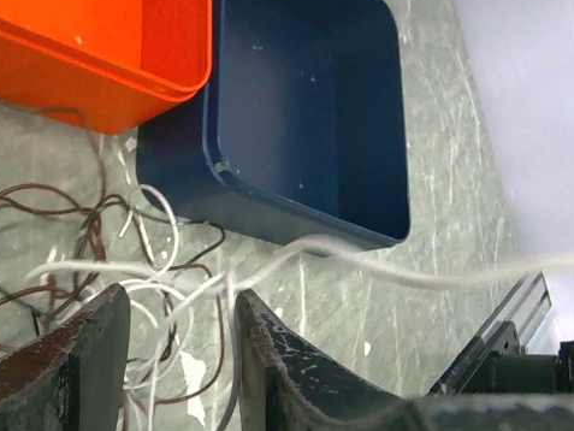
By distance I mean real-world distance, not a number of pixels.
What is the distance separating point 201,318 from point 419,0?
1.643 ft

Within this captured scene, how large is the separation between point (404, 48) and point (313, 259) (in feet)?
0.989

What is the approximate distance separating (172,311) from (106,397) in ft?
0.515

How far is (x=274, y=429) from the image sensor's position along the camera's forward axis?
0.072m

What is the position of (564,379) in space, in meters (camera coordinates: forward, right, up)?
(0.512, 0.250, -0.151)

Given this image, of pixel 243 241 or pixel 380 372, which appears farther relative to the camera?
pixel 380 372

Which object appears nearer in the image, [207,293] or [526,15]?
[207,293]

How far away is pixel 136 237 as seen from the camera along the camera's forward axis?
0.838ft

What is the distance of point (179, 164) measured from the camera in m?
0.243

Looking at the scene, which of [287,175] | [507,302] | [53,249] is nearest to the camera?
[53,249]

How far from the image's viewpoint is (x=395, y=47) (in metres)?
0.402

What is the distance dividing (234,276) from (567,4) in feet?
2.073

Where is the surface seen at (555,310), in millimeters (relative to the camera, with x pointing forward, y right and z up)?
(811, 380, -138)

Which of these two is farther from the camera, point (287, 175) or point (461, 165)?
point (461, 165)

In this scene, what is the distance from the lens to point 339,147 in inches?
16.42

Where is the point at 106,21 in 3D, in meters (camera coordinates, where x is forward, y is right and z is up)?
(0.262, -0.094, 0.101)

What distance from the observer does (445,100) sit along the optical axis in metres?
0.636

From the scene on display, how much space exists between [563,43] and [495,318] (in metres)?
0.367

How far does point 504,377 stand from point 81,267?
0.464 metres

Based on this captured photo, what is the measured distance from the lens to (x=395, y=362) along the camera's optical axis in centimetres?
43.6

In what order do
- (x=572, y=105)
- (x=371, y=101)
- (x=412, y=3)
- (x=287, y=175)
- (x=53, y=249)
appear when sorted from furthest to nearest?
1. (x=572, y=105)
2. (x=412, y=3)
3. (x=371, y=101)
4. (x=287, y=175)
5. (x=53, y=249)

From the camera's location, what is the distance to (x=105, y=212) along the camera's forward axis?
24.3cm

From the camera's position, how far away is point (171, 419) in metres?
0.252
